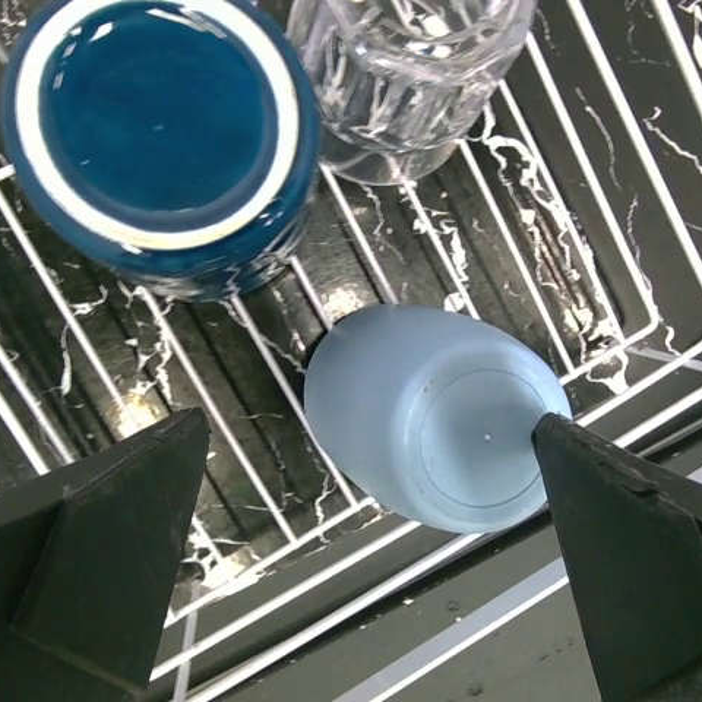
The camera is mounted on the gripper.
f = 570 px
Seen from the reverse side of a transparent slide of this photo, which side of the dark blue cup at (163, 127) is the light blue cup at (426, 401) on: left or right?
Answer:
left
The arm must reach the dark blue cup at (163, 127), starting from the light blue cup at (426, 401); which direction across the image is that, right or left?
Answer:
left
